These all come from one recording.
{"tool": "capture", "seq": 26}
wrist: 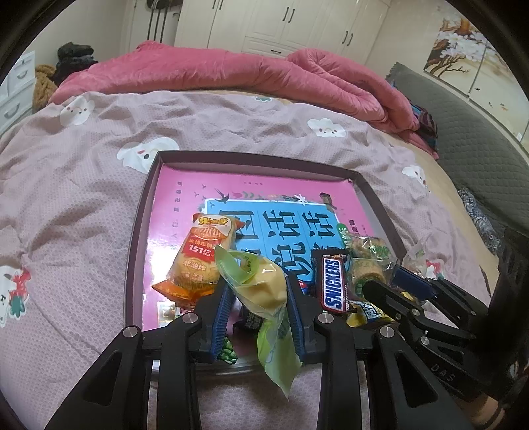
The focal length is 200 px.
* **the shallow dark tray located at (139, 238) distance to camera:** 6.0 in
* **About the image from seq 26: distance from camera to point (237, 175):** 10.0 in
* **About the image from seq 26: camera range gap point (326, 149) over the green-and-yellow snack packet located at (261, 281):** 9.0 in
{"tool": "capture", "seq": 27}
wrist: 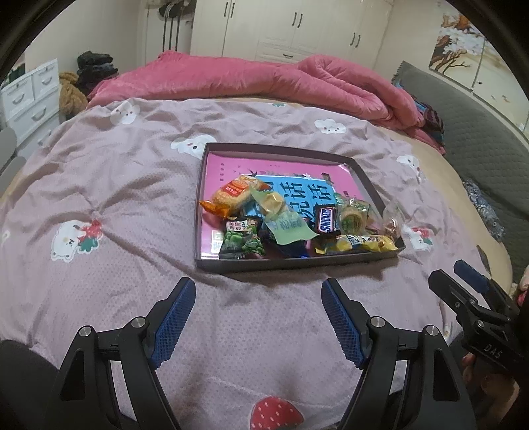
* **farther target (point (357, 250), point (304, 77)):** point (304, 77)
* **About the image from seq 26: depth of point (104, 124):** 9.9 in
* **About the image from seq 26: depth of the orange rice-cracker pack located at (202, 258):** 5.3 in
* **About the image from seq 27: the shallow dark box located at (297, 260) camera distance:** 8.6 in
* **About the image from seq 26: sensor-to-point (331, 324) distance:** 2.9 in
